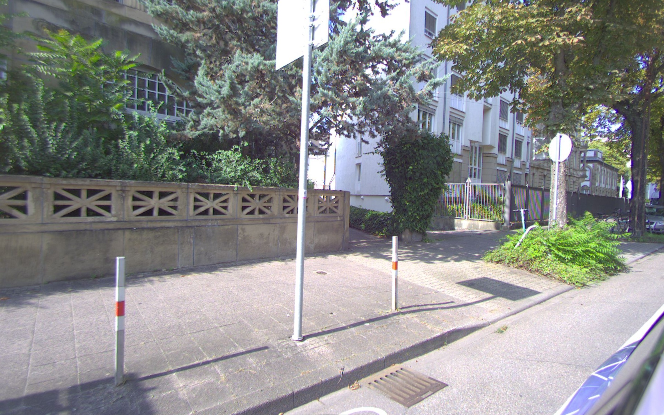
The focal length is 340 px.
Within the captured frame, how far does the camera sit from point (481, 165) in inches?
1104

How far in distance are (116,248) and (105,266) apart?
0.27 meters

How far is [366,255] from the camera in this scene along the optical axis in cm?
759

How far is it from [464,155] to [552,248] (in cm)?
1836

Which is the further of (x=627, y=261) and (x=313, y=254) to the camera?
(x=627, y=261)

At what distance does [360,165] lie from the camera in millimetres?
28098

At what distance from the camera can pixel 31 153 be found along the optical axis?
14.4 ft

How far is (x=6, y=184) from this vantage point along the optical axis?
4.27 meters

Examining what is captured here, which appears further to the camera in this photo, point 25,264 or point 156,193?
point 156,193

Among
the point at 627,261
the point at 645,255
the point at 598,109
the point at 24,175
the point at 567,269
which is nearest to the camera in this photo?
the point at 24,175

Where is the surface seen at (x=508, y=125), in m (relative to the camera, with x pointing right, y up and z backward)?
(15.80, 6.54, -29.96)

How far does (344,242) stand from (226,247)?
3.00m

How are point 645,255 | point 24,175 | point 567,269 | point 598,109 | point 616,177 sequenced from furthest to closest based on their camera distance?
point 616,177, point 598,109, point 645,255, point 567,269, point 24,175

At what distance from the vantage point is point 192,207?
6533 millimetres

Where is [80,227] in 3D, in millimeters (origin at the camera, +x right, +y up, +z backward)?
(-3434, -324, -4765)

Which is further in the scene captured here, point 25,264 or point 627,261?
point 627,261

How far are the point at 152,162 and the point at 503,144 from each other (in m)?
30.2

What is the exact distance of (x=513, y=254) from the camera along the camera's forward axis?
763 centimetres

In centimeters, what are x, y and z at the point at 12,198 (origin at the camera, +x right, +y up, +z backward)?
(-403, 6, -439)

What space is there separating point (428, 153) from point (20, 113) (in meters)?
8.53

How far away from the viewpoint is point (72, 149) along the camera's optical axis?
4.99m

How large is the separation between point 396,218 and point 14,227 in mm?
8449

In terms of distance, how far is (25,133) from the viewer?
15.3 feet
